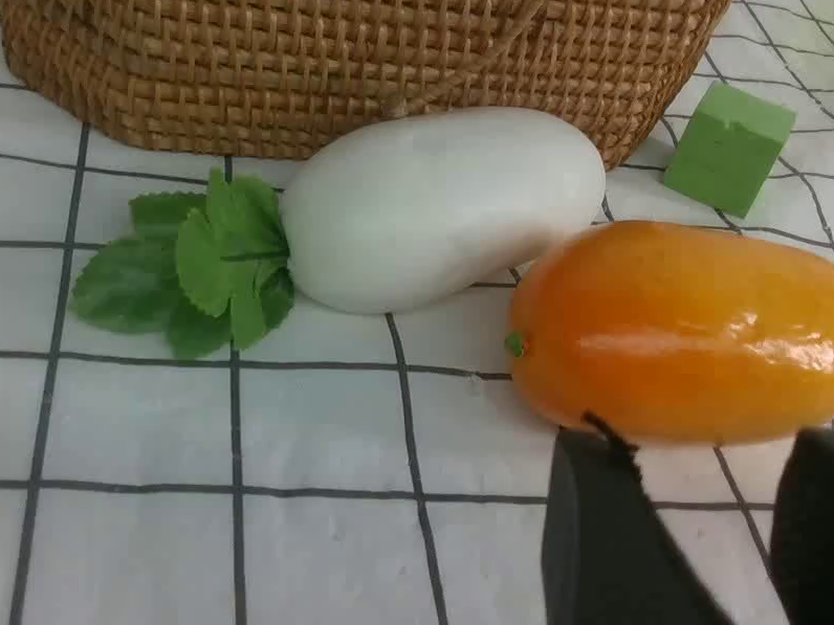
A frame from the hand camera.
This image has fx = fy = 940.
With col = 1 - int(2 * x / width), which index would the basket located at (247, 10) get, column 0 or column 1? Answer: Column 1.
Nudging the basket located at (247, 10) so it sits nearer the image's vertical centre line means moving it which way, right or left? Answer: Right.
